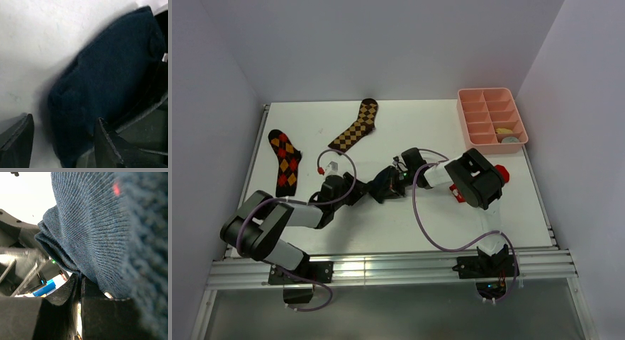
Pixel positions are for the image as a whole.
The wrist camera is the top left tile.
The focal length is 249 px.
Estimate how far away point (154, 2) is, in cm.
25.6
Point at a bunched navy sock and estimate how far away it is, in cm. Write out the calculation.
Pixel: (105, 88)
Endpoints: (61, 165), (138, 8)
Size in pixels = √((138 - 61)² + (165 - 8)²) = 175 px
Actual size ≈ 14.4 cm
Distance from the camera = focal length · actual size / size in pixels = 249 · 14.4 / 175 = 20.5 cm
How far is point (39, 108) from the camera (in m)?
0.159
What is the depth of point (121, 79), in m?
0.201
